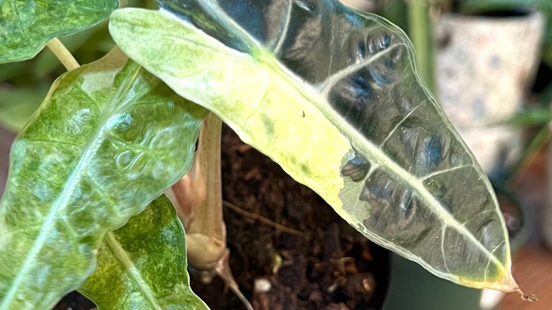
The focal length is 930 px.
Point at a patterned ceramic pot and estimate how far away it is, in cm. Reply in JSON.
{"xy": [486, 65], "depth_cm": 86.5}
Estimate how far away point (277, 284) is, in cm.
55.2
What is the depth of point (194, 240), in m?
0.51
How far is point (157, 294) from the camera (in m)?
0.44
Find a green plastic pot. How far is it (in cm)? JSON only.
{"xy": [440, 304], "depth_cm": 69.5}
